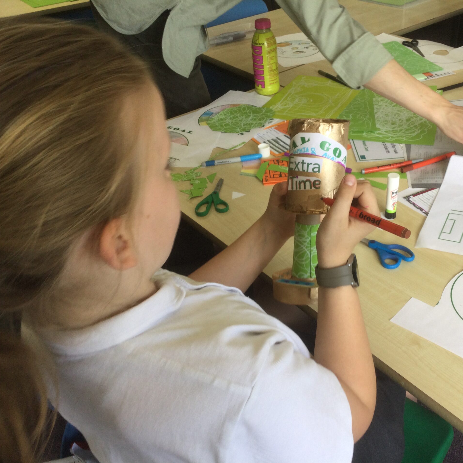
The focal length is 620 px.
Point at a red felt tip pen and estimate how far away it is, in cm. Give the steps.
Location: (374, 220)
Endpoints: (321, 199), (410, 234)
Apparent size = √((410 − 321)² + (234 − 199)²) = 96 px
Actual size ≈ 12.8 cm
Depth = focal length × actual size / apparent size = 620 × 12.8 / 96 = 82.7 cm
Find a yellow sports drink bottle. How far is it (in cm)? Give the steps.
Location: (265, 58)
Endpoints: (262, 18), (267, 94)
Apparent size = √((267 − 262)² + (94 − 18)²) = 76 px
Actual size ≈ 18.4 cm
Depth = focal length × actual size / apparent size = 620 × 18.4 / 76 = 150.1 cm
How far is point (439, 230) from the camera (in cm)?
101.8
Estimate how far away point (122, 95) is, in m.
0.68
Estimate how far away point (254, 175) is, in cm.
123.0
